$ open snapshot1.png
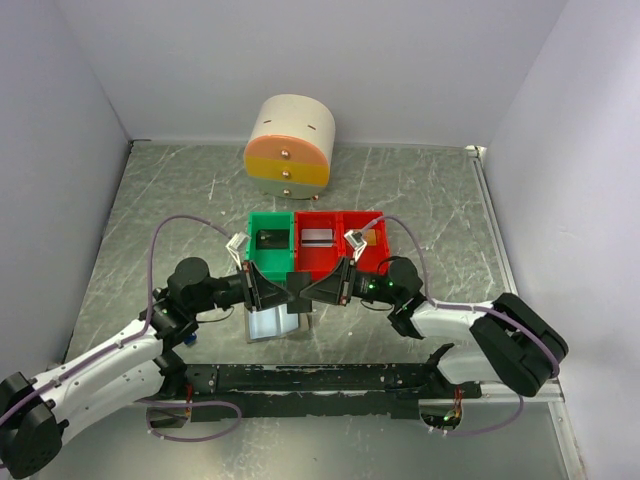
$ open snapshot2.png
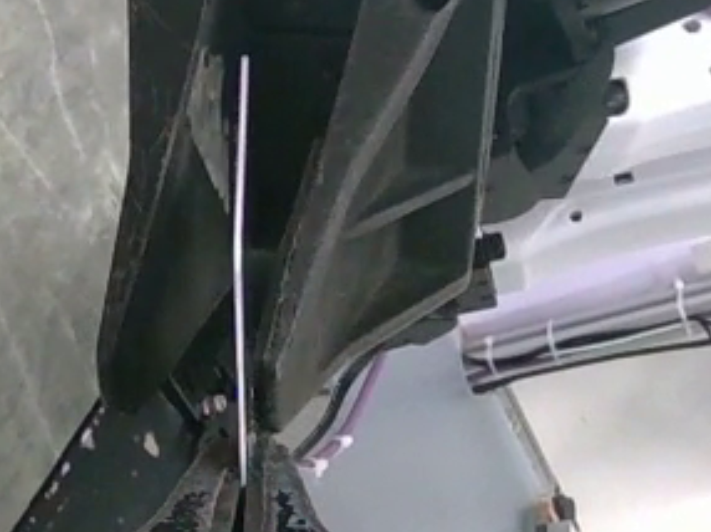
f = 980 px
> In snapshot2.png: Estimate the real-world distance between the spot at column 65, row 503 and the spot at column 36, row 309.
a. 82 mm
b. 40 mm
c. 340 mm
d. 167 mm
a
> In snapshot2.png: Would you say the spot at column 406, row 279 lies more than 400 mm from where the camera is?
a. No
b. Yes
a
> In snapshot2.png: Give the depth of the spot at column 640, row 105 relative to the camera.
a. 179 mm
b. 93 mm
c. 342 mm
c
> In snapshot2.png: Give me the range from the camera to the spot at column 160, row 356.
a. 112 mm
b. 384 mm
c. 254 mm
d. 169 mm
d
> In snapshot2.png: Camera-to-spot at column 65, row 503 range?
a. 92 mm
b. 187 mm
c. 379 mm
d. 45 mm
c
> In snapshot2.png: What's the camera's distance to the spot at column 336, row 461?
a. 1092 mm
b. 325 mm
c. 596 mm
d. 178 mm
c
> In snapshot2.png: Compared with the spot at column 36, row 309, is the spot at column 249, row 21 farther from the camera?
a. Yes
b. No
b
